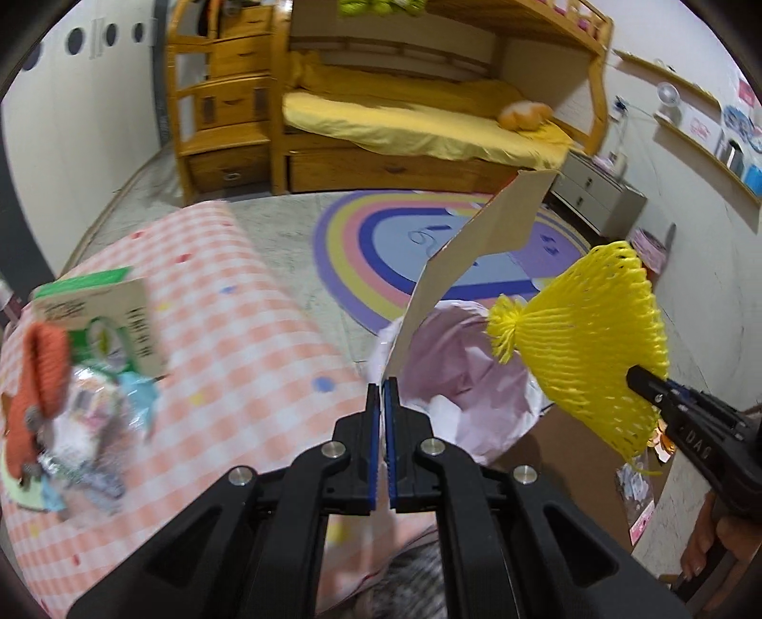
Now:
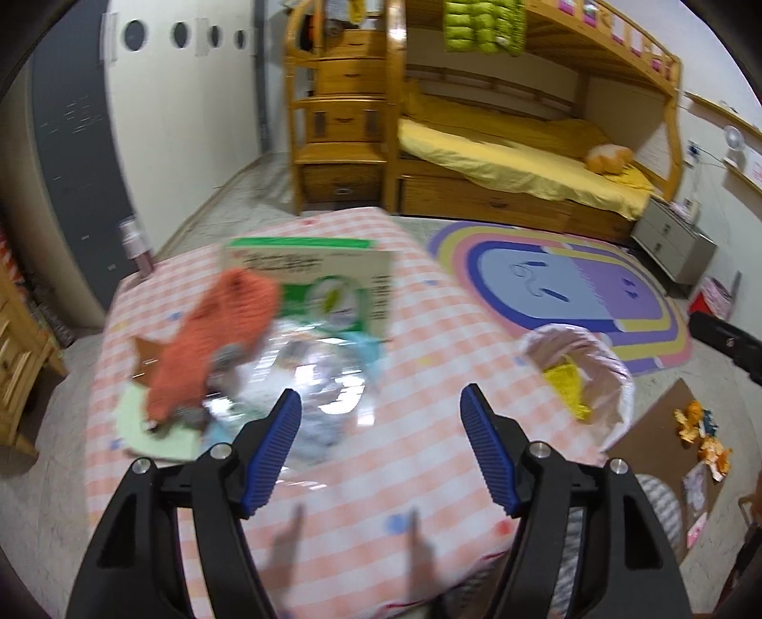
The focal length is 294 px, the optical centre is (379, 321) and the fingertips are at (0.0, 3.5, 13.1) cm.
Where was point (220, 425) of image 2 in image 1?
[49, 479]
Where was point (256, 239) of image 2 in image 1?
[54, 285]
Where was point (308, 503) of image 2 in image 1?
[114, 551]
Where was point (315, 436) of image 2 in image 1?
[104, 488]
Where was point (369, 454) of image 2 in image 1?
[147, 507]
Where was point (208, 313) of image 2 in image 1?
[23, 372]
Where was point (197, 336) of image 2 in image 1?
[22, 395]
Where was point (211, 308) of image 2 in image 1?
[24, 368]
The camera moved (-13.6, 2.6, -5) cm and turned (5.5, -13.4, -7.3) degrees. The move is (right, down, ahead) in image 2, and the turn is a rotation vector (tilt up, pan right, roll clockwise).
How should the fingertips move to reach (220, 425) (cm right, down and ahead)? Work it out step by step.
In image 1: (49, 479)
Lens distortion: too large to triangulate
Estimated depth ≈ 18.2 cm
Right of the camera ≈ -11.6 cm
Down from the camera ≈ 7.6 cm
From the fingertips = (right, down, depth) - fingertips = (-11.6, 7.6, 18.2) - (0.0, 3.5, 13.1) = (-11.6, 4.1, 5.1) cm
Is that point where the fingertips would close? no
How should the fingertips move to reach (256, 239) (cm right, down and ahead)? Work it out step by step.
In image 1: (54, 285)
Lens distortion: too large to triangulate
Estimated depth ≈ 25.0 cm
Right of the camera ≈ -11.5 cm
Down from the camera ≈ -7.7 cm
From the fingertips = (right, down, depth) - fingertips = (-11.5, -7.7, 25.0) - (0.0, 3.5, 13.1) = (-11.5, -11.2, 11.9) cm
Is that point where the fingertips would close? no
